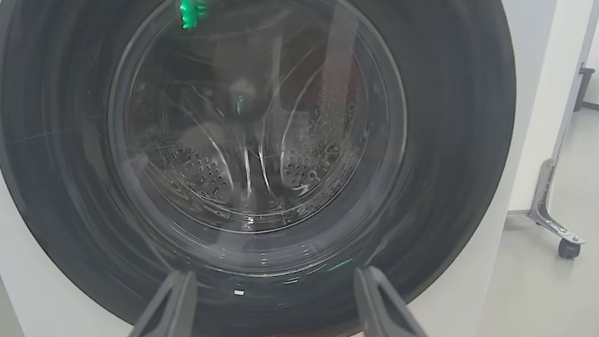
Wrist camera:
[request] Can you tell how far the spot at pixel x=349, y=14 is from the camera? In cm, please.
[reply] The camera is 38.0 cm from the spot at pixel x=349, y=14.
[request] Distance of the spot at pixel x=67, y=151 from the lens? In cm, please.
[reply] I'd say 33.3 cm.
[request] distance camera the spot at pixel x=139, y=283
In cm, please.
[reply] It's about 37.7 cm away.
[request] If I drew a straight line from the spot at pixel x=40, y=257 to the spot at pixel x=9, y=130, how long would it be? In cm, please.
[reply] Roughly 14.8 cm in a straight line.
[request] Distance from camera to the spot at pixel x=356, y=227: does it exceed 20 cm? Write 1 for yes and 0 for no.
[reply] 1
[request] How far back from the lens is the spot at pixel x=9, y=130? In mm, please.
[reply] Its depth is about 300 mm.
